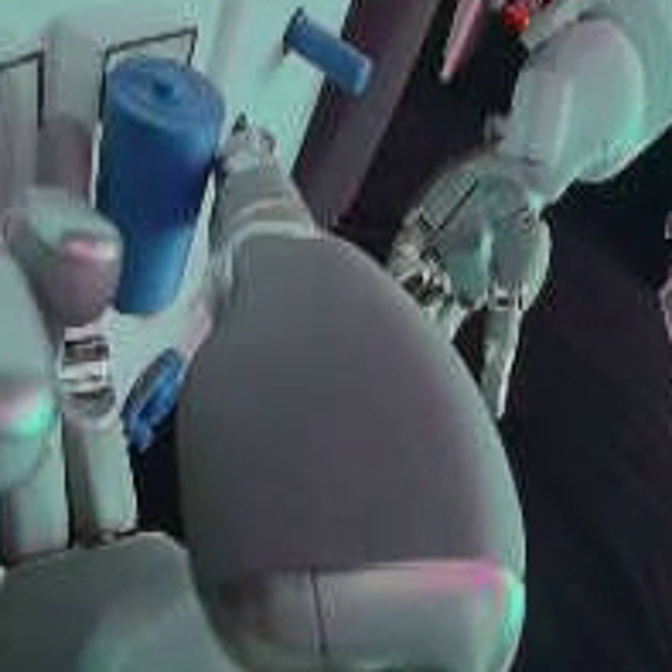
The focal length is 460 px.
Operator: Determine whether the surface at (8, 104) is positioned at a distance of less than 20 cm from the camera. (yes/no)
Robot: yes
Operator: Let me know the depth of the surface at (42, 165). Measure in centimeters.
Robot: roughly 10.2 cm
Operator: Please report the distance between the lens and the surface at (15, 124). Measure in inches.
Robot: roughly 3.4 in
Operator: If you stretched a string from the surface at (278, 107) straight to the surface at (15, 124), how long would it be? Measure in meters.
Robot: roughly 0.192 m
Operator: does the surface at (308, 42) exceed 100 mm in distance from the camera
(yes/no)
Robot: yes
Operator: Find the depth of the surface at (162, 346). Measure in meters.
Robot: roughly 0.306 m
